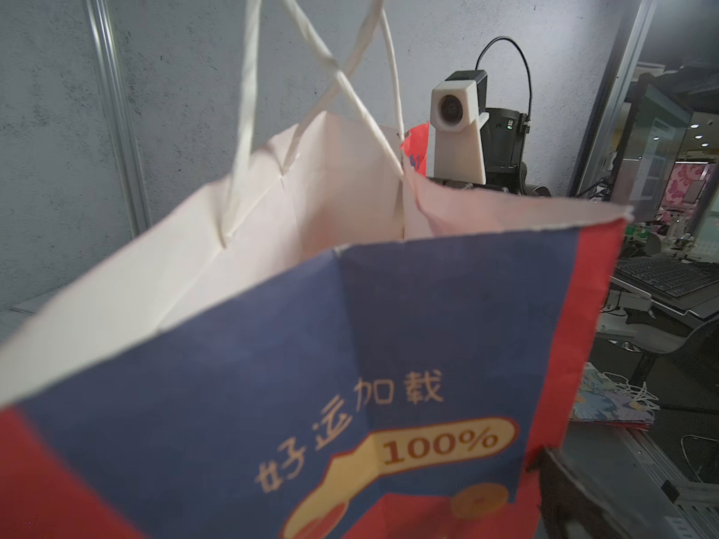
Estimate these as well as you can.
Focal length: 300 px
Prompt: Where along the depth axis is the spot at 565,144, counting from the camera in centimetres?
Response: 63.6 cm

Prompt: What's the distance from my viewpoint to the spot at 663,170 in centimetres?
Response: 60.8 cm

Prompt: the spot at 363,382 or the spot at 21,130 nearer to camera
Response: the spot at 363,382

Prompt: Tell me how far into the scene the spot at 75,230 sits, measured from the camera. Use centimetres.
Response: 65.0 cm

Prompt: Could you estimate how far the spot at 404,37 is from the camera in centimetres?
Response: 61.1 cm

